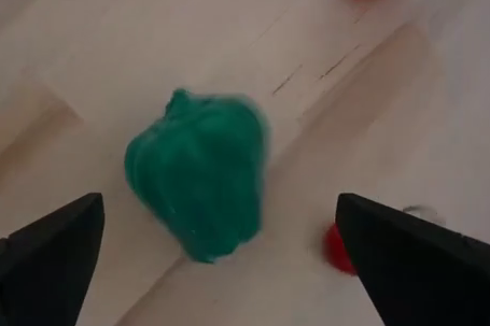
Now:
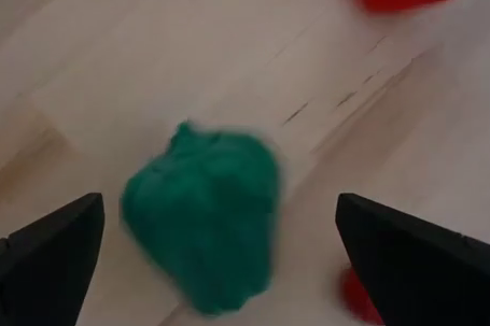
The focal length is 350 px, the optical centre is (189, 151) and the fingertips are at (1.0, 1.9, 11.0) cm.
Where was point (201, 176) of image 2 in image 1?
[194, 134]
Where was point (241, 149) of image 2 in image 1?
[232, 110]
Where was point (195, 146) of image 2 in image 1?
[189, 108]
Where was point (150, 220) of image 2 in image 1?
[150, 176]
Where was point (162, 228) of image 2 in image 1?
[161, 180]
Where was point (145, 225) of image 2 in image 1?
[146, 182]
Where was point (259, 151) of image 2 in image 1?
[247, 113]
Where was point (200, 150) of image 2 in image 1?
[194, 111]
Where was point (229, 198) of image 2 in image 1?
[220, 153]
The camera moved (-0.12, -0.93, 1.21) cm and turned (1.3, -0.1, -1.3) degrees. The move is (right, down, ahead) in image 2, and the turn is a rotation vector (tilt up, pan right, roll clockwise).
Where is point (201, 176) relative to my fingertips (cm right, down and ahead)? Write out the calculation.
Same point in image 1: (194, 134)
Lens distortion: small
Without the rotation = (194, 134) rotated by (-1.3, 0.1, 1.3) degrees = (195, 142)
Parallax in y = 142 − 176 = -34 px
Pixels from centre = 142 − 151 = -9 px
Depth = (focal length × move down − pixels from centre × move ahead) / parallax = (350 × (-0.93) − (-9) × 1.21) / (-34) = (-325.5 − (-10.89)) / (-34) = -314.61 / (-34) = 9.3 cm
Right of the camera = (x − centre x) × depth / focal length = (201 − 189) × 9.3 / 350 = 0.3 cm
Down from the camera = (y − centre y) × depth / focal length = (176 − 151) × 9.3 / 350 = 0.7 cm
Offset = (right, down, depth) − fingertips = (0.3, 0.7, 9.3) − (1.0, 1.9, 11.0) = (-0.7, -1.2, -1.7) cm
Between the fingers? maybe
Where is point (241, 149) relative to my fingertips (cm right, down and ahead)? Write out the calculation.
Same point in image 1: (232, 110)
Lens distortion: small
Without the rotation = (232, 110) rotated by (-1.3, 0.1, 1.3) degrees = (233, 119)
Parallax in y = 119 − 149 = -30 px
Pixels from centre = 119 − 151 = -32 px
Depth = (focal length × move down − pixels from centre × move ahead) / parallax = (350 × (-0.93) − (-32) × 1.21) / (-30) = (-325.5 − (-38.72)) / (-30) = -286.78 / (-30) = 9.6 cm
Right of the camera = (x − centre x) × depth / focal length = (241 − 189) × 9.6 / 350 = 1.4 cm
Down from the camera = (y − centre y) × depth / focal length = (149 − 151) × 9.6 / 350 = -0.1 cm
Offset = (right, down, depth) − fingertips = (1.4, -0.1, 9.6) − (1.0, 1.9, 11.0) = (0.4, -2.0, -1.4) cm
Between the fingers? no
